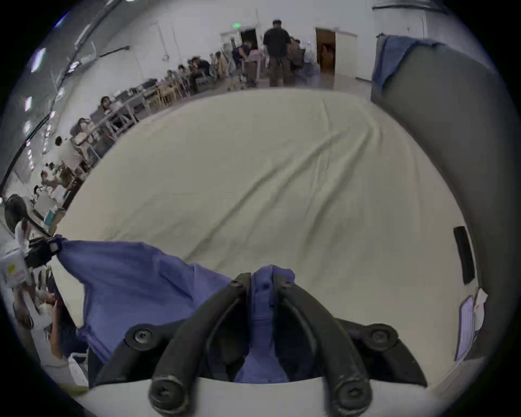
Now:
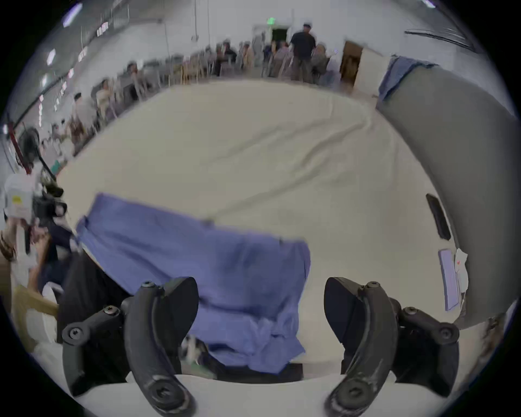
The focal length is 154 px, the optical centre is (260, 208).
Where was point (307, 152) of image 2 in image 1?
[309, 229]
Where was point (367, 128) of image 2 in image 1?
[377, 140]
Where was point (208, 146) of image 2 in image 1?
[168, 236]
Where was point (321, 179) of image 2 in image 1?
[333, 286]
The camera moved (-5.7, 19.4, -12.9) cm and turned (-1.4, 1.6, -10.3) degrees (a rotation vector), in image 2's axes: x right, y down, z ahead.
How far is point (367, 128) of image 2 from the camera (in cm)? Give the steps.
Match in image 1: (377, 140)
Lens distortion: too large to triangulate
Depth ~ 53.4 cm
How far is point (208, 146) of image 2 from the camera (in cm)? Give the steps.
Match in image 1: (168, 236)
Lens distortion: too large to triangulate
Depth ~ 40.5 cm
